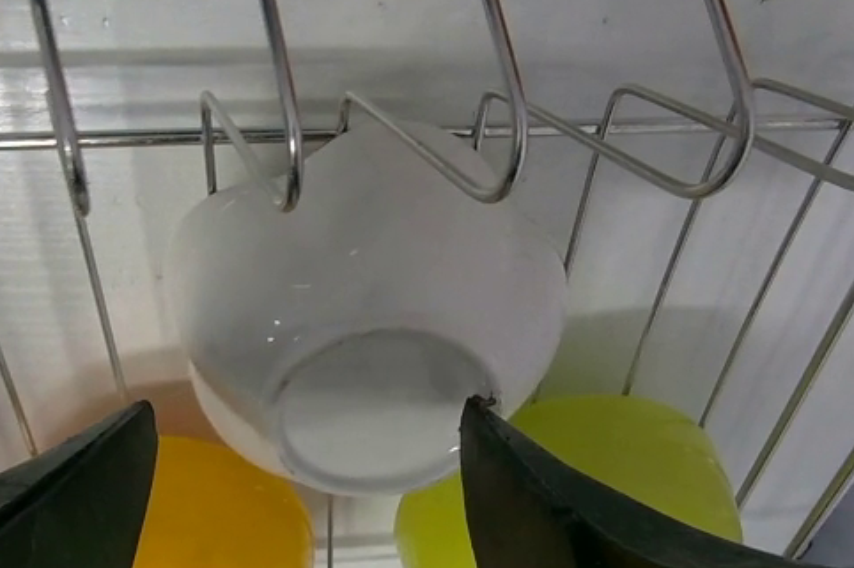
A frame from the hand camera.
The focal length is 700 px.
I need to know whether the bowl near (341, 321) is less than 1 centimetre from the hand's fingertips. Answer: No.
